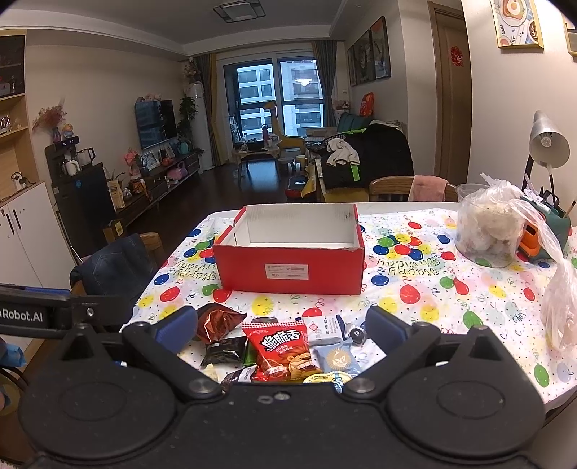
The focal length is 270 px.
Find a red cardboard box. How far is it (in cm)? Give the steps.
Location: (279, 248)
Edge pixels: (213, 247), (364, 249)
Apparent span = √((364 − 213)² + (249 − 247)²) = 151 px
Real span ≈ 27.7 cm
Distance = focal length × real span ÷ apparent span = 270 × 27.7 ÷ 151 = 49.5 cm
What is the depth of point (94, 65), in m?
1.983
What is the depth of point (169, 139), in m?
3.904
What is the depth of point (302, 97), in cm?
463.7
